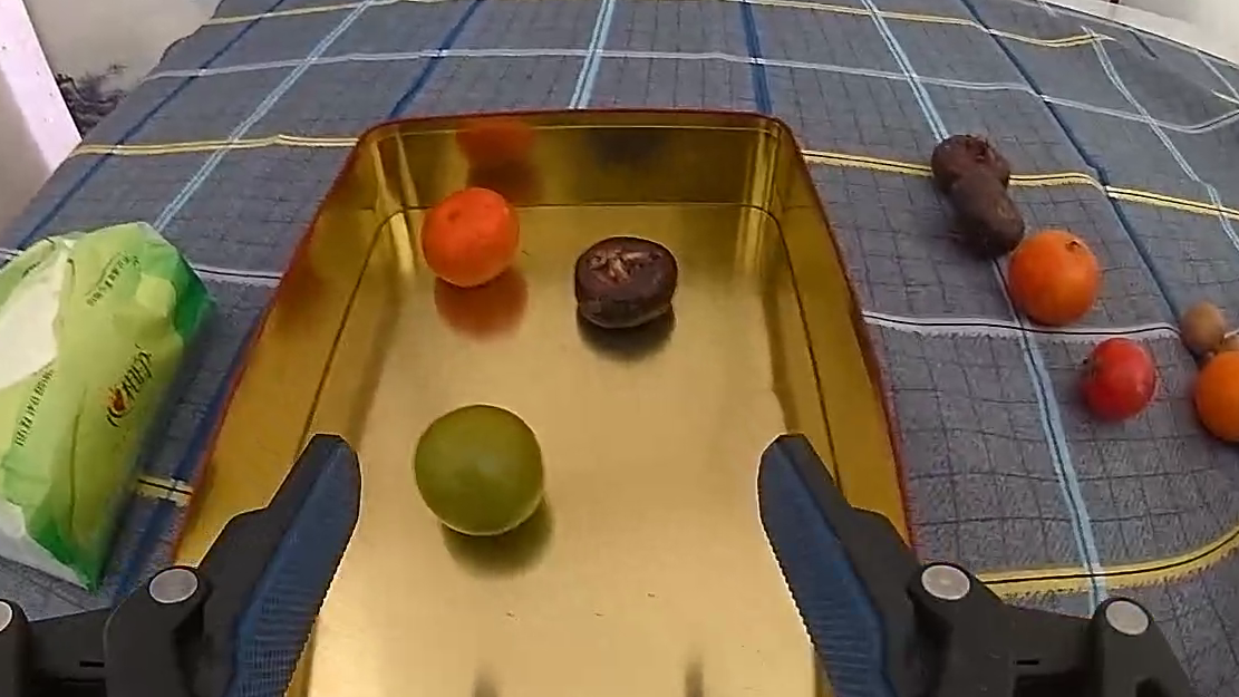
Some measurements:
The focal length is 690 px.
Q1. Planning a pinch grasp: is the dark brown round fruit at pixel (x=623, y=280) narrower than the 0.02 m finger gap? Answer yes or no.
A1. No

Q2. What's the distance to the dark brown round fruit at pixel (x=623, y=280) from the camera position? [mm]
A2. About 241 mm

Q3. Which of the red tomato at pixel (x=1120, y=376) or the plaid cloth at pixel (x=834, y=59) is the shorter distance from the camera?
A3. The red tomato

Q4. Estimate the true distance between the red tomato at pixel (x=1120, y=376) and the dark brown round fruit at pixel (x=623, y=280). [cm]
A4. About 19.0 cm

